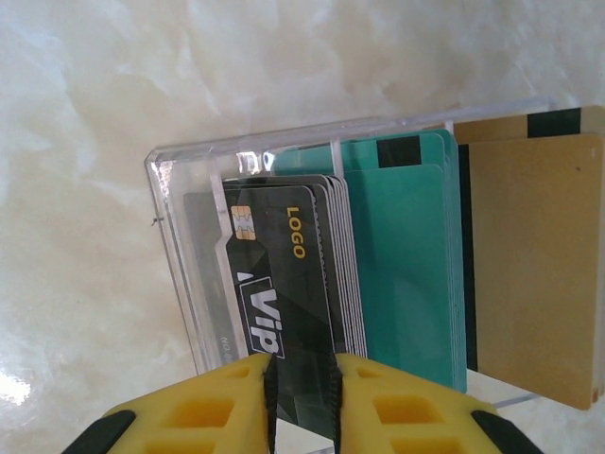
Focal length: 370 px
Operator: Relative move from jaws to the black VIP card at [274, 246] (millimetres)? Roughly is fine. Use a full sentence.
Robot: The gripper-frame move from the fingertips to the black VIP card at [274, 246] is 9mm to the left, 18mm up and 32mm forward.
